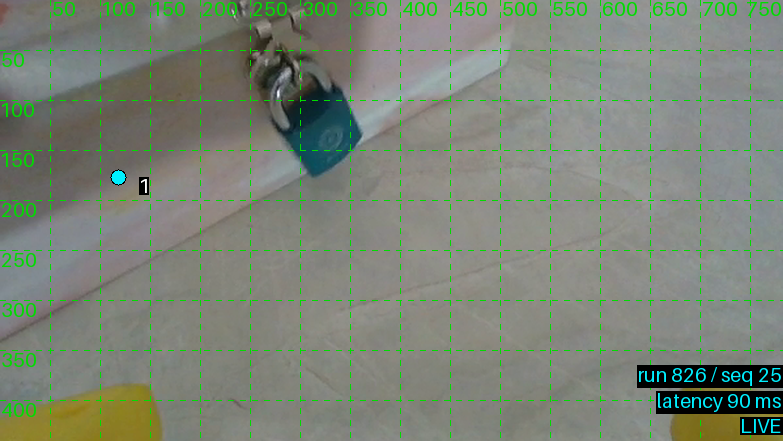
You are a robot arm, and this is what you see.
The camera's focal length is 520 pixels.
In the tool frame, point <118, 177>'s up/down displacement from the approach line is 1.9 centimetres up.
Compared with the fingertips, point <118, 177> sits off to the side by 8.3 centimetres to the left.
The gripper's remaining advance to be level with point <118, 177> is 6.7 centimetres.
